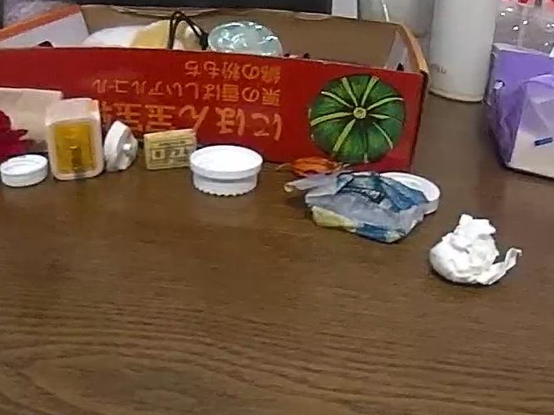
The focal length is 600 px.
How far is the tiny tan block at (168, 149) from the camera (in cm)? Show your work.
True size ≈ 3.3 cm
Edges: (142, 151), (196, 147)
Size in pixels = √((196 − 142)² + (151 − 147)²) = 54 px
Depth = focal length × true size / size in pixels = 600 × 3.3 / 54 = 36.7 cm
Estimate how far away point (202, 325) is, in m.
0.23
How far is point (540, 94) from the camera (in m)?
0.35
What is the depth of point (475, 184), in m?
0.37
